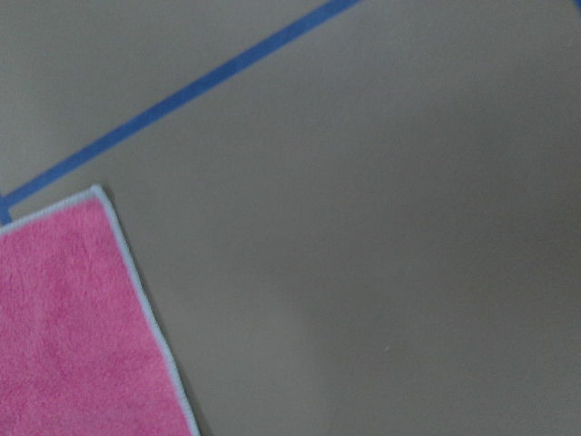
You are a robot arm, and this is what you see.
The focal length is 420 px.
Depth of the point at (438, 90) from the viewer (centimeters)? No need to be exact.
Maybe 25 cm.
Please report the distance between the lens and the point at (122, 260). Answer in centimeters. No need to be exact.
Estimated at 31 cm.
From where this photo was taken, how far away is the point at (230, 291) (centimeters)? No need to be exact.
That's 29 cm.
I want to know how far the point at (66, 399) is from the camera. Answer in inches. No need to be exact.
13 in, roughly.
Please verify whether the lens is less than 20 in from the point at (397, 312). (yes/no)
Yes.
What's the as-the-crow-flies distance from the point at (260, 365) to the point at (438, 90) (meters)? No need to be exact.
I'd say 0.21 m.
